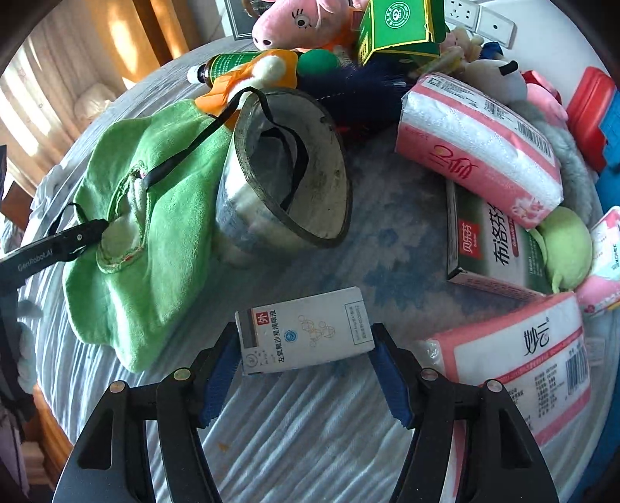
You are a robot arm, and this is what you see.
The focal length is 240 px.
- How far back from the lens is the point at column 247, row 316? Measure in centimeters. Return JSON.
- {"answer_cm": 9.5}
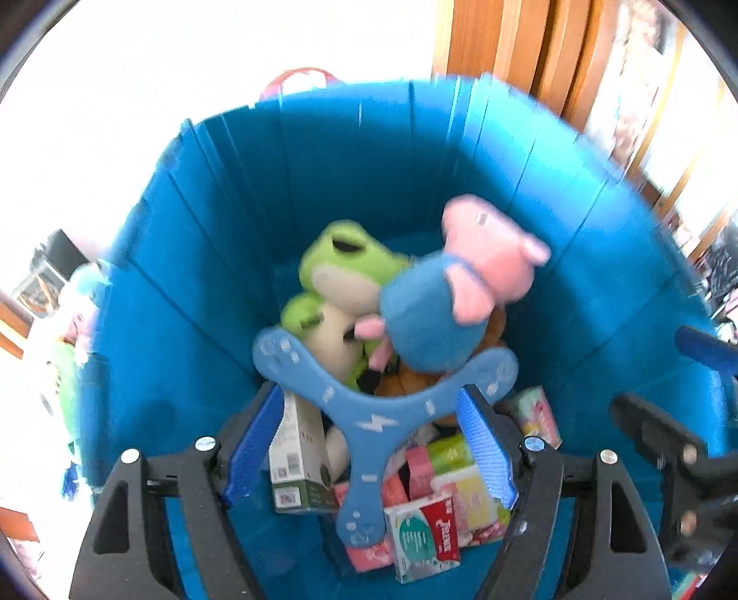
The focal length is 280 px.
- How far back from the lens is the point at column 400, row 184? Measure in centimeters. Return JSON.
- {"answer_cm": 39.0}
